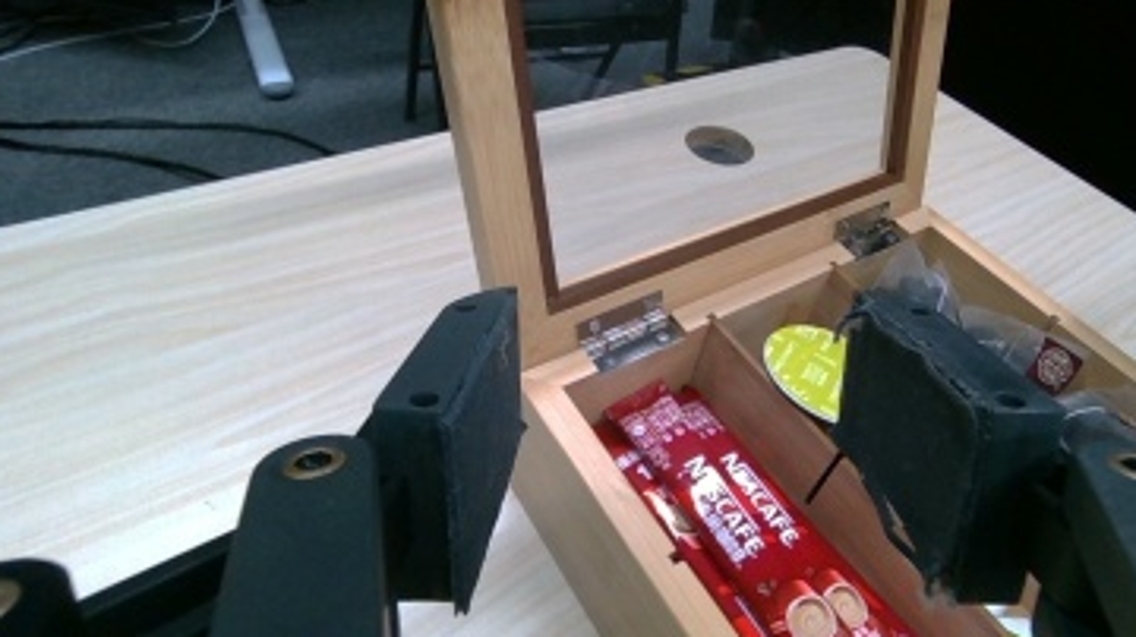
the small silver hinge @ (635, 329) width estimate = 1.8 cm
